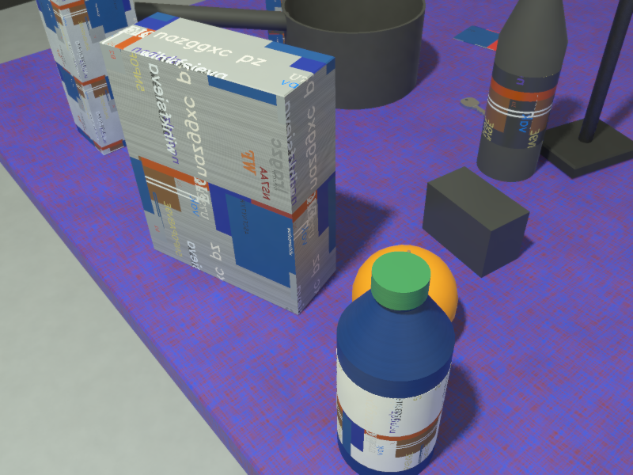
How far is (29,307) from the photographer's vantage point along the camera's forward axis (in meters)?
1.595

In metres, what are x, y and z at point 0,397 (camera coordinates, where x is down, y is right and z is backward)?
(0.356, -0.702, -1.394)

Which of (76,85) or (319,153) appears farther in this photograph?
(76,85)

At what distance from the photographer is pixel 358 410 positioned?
1.176ft

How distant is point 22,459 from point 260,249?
1.072 metres

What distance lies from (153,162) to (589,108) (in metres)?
0.432

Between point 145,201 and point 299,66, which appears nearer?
point 299,66

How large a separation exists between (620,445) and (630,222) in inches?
9.56

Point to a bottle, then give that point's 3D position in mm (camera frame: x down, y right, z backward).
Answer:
(392,370), at (69, 40, -326)

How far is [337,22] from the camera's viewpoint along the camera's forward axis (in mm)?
840

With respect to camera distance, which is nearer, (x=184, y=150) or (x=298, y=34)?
(x=184, y=150)

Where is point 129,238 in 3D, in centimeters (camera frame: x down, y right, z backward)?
(0.1, -17.4, -58.2)

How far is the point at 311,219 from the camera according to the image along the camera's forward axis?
0.466m

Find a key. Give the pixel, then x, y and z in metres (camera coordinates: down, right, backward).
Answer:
(471, 104), at (-0.156, 0.183, -0.740)

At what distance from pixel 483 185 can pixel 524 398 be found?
0.187 m

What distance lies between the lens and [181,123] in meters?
0.443

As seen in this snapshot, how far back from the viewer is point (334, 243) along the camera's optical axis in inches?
20.49

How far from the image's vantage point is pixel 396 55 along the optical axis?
2.340 feet

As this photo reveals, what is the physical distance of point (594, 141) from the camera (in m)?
0.657
